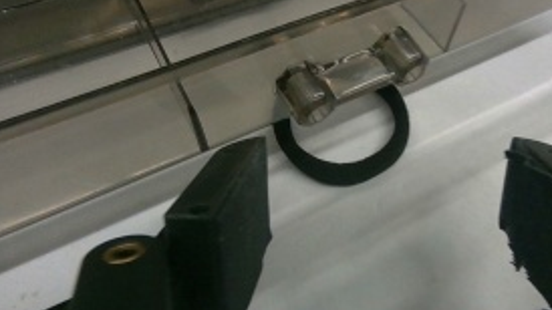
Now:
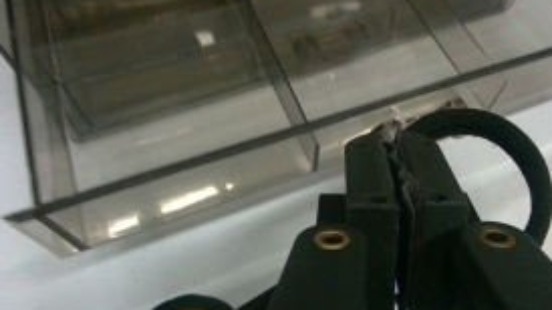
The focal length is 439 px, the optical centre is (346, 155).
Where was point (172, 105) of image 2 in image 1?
[33, 64]
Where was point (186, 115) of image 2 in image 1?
[53, 77]
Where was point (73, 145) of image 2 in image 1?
out of view
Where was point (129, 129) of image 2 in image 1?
out of view
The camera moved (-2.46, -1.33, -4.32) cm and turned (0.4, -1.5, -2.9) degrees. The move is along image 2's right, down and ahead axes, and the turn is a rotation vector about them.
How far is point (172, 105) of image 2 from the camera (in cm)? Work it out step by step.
In image 1: (33, 64)
Lens distortion: small
Without the rotation = (33, 64) rotated by (-0.4, 1.5, 2.9) degrees = (55, 54)
Parallax in x = 55 - 172 = -117 px
Pixels from centre = 55 - 346 = -291 px
Depth = (focal length * move right - pixels from centre * move ahead) / parallax = (439 * (-2.46) - (-291) * (-4.32)) / (-117) = (-1079.94 - 1257.12) / (-117) = -2337.06 / (-117) = 20.0 cm
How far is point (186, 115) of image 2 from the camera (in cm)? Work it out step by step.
In image 1: (53, 77)
Lens distortion: small
Without the rotation = (53, 77) rotated by (-0.4, 1.5, 2.9) degrees = (74, 67)
Parallax in x = 74 - 186 = -112 px
Pixels from centre = 74 - 346 = -272 px
Depth = (focal length * move right - pixels from centre * move ahead) / parallax = (439 * (-2.46) - (-272) * (-4.32)) / (-112) = (-1079.94 - 1175.04) / (-112) = -2254.98 / (-112) = 20.1 cm
